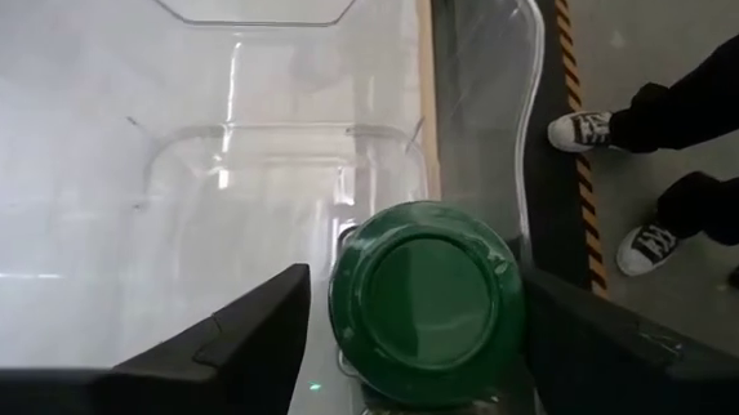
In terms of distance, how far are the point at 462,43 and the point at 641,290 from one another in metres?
1.102

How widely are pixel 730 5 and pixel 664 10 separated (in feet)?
0.723

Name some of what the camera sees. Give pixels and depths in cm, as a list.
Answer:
- green-lid jar (427,295): 9.1 cm

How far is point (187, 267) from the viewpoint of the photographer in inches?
7.92

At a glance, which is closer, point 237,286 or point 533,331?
point 533,331

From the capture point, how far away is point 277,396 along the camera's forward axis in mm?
82

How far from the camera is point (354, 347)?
91 millimetres

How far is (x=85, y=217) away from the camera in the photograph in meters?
0.203

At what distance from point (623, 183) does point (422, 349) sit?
125.0cm

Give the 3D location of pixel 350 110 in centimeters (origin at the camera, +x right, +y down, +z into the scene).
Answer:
(-1.0, -5.2, 22.4)

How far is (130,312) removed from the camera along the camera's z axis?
0.196m

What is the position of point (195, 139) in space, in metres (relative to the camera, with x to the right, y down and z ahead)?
(-0.089, -0.035, 0.215)

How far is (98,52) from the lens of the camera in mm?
221

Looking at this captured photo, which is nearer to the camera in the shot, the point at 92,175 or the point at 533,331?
the point at 533,331

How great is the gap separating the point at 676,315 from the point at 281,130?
4.020ft

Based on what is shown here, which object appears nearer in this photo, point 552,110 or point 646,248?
point 646,248

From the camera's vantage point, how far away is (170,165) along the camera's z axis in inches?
8.30

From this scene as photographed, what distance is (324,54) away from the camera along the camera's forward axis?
0.752ft
